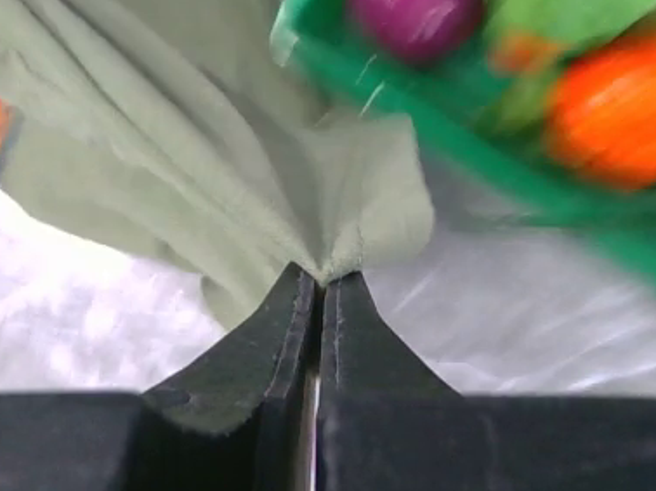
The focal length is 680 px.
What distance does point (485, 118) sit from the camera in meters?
0.38

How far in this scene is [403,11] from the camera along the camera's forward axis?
0.33 meters

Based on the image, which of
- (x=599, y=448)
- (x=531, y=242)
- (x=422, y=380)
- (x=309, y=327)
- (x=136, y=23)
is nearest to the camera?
(x=599, y=448)

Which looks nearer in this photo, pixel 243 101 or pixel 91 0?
pixel 91 0

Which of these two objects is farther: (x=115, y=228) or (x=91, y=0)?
(x=115, y=228)

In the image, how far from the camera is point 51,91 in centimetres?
34.7

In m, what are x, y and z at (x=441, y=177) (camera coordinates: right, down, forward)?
(0.067, -0.040, 0.398)

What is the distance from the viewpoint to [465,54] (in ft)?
1.25

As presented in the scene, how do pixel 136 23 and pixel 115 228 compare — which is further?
pixel 115 228

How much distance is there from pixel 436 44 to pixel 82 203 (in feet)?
0.72

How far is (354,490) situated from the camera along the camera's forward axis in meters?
0.03

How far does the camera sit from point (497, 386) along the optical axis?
0.41 metres

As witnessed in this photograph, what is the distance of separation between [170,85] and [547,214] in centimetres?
19.2

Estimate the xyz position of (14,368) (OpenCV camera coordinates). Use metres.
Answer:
(-0.190, 0.074, 0.426)

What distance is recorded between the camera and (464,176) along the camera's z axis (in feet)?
1.30

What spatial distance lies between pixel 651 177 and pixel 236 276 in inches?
8.91

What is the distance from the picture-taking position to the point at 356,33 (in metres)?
0.37

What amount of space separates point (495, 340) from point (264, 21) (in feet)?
0.75

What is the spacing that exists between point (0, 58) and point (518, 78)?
10.72 inches

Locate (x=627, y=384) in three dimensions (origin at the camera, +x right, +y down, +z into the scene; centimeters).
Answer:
(17.9, 8.3, 40.9)

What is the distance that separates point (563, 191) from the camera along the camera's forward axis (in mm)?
343

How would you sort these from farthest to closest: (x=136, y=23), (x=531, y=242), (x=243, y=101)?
(x=531, y=242) > (x=243, y=101) > (x=136, y=23)

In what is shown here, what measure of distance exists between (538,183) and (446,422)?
0.32 metres
